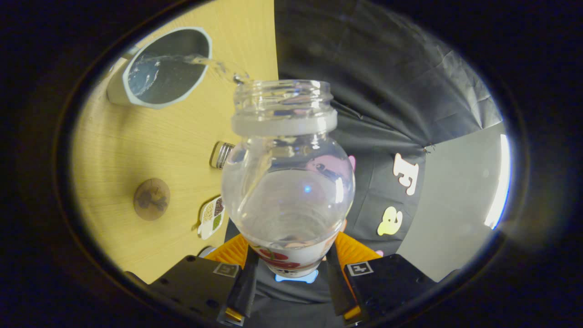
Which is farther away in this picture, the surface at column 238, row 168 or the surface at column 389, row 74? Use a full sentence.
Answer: In this photo, of the surface at column 238, row 168 and the surface at column 389, row 74, the more distant one is the surface at column 389, row 74.
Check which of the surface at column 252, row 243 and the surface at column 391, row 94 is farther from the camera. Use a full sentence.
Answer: When the surface at column 252, row 243 and the surface at column 391, row 94 are compared by camera distance, the farther is the surface at column 391, row 94.
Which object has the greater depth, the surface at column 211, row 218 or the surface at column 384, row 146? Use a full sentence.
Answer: Of the surface at column 211, row 218 and the surface at column 384, row 146, the camera is farther from the surface at column 384, row 146.
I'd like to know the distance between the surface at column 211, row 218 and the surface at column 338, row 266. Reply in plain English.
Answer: Straight-line distance, the surface at column 211, row 218 to the surface at column 338, row 266: 49.0cm.
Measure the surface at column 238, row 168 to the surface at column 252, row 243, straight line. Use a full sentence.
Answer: The actual distance between the surface at column 238, row 168 and the surface at column 252, row 243 is close to 5.1cm.
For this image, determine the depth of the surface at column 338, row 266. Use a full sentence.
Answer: The range from the camera to the surface at column 338, row 266 is 7.5cm.
